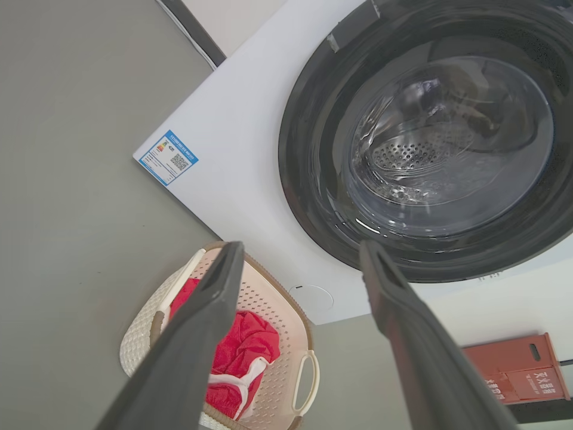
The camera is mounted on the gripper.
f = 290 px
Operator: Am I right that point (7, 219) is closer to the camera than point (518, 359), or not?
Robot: yes
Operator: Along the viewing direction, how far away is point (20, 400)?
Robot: 33.6 cm
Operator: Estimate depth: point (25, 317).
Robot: 37.9 cm
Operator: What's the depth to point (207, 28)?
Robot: 88.4 cm
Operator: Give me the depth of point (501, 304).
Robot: 123.9 cm
